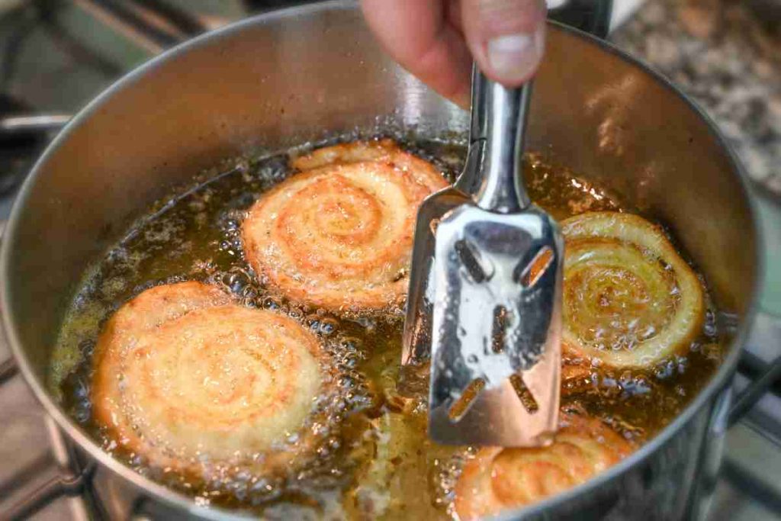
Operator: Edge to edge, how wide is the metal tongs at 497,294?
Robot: Roughly 1.7 in.
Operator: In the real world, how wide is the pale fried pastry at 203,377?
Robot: 3.5 in wide.
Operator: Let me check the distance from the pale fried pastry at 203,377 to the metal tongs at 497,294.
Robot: Roughly 5.0 in in a straight line.
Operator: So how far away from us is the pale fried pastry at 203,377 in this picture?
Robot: 21.0 in.
